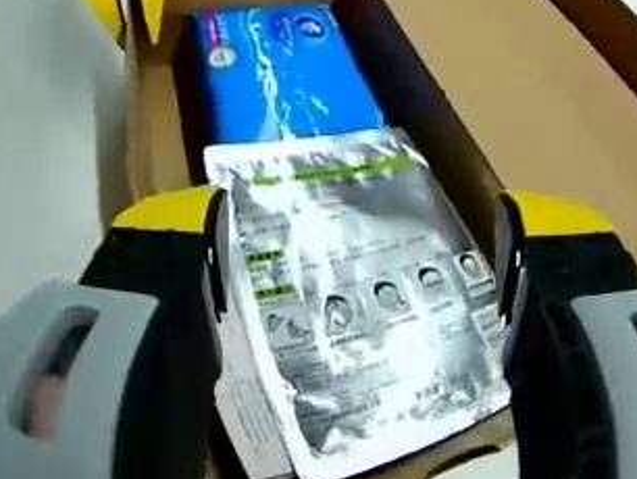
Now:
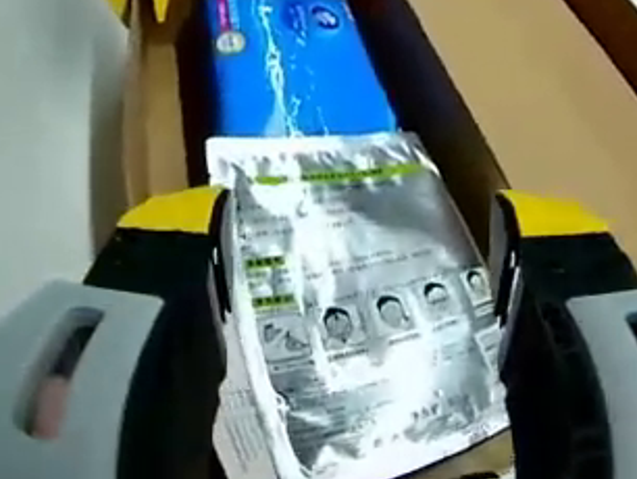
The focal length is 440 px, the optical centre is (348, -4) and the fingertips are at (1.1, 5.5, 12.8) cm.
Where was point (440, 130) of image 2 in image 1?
[425, 124]
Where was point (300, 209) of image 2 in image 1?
[296, 205]
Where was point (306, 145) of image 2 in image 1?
[298, 147]
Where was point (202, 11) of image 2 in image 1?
[194, 30]
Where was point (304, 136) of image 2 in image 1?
[297, 138]
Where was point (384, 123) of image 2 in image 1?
[372, 122]
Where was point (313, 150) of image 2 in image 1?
[305, 152]
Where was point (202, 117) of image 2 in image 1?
[200, 129]
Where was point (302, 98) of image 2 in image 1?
[293, 104]
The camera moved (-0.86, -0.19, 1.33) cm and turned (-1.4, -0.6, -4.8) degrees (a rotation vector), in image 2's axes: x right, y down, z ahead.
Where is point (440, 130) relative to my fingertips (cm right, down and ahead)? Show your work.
In image 1: (425, 124)
Lens distortion: too large to triangulate
Depth ≈ 21.7 cm
Right of the camera ≈ 4.7 cm
Down from the camera ≈ 6.9 cm
Offset = (right, down, depth) - fingertips = (4.7, 6.9, 21.7) - (1.1, 5.5, 12.8) = (3.6, 1.4, 8.9) cm
Between the fingers? no
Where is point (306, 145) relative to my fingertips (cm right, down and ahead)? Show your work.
In image 1: (298, 147)
Lens distortion: small
With the camera's turn undone = (298, 147) rotated by (1.4, 0.6, 4.8) degrees = (291, 130)
Parallax in x = 291 - 306 = -15 px
Pixels from centre = 291 - 348 = -57 px
Depth = (focal length · move right - pixels from centre · move ahead) / parallax = (440 · (-0.86) - (-57) · 1.33) / (-15) = (-378.4 - (-75.81)) / (-15) = -302.59 / (-15) = 20.2 cm
Right of the camera ≈ -2.0 cm
Down from the camera ≈ 7.1 cm
Offset = (right, down, depth) - fingertips = (-2.0, 7.1, 20.2) - (1.1, 5.5, 12.8) = (-3.1, 1.6, 7.4) cm
Between the fingers? no
